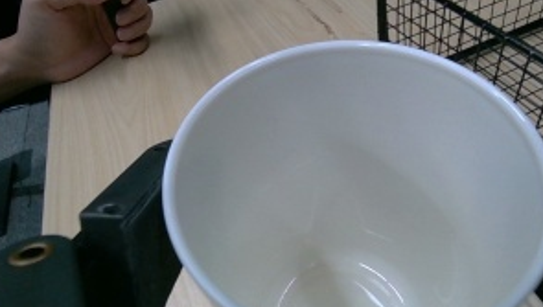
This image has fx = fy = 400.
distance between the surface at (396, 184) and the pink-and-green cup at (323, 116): Not in this picture
